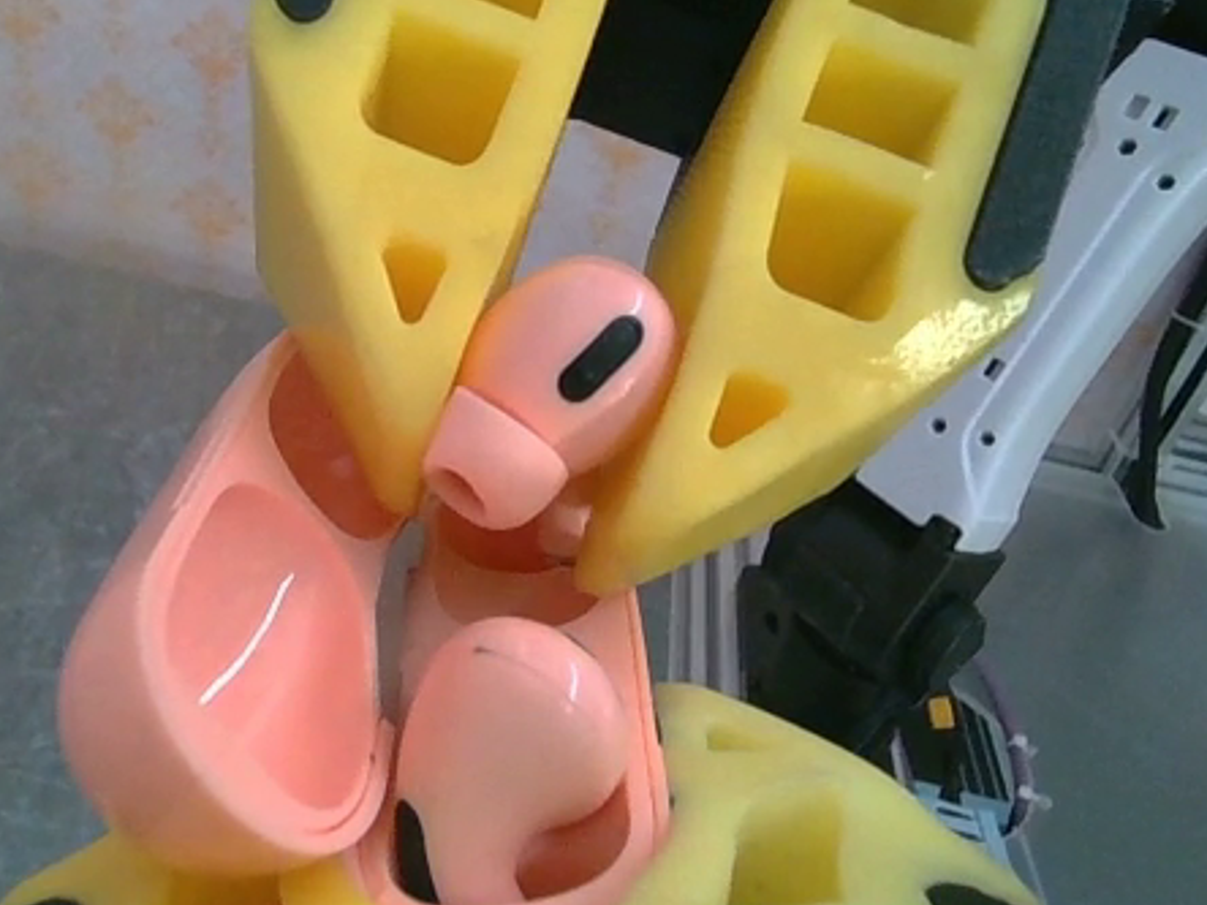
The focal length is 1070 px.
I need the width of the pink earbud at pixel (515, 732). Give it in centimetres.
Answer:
1.6 cm.
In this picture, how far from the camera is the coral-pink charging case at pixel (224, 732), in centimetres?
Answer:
5.9 cm.
